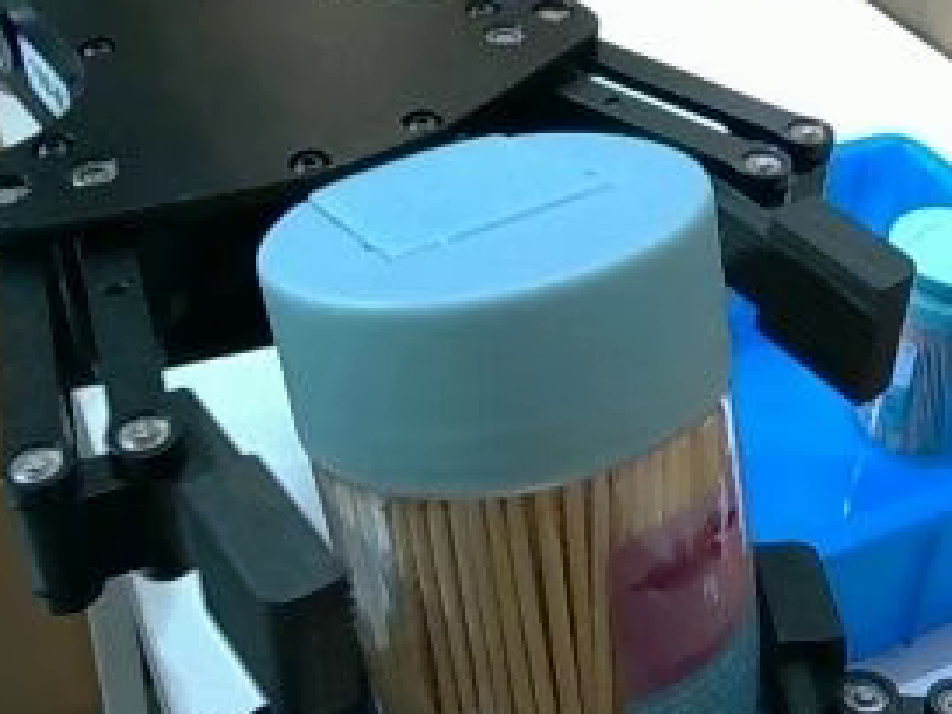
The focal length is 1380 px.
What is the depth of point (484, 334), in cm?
12.2
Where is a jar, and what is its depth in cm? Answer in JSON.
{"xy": [509, 495], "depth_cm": 12.5}
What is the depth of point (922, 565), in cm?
40.6
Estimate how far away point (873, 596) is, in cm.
40.1
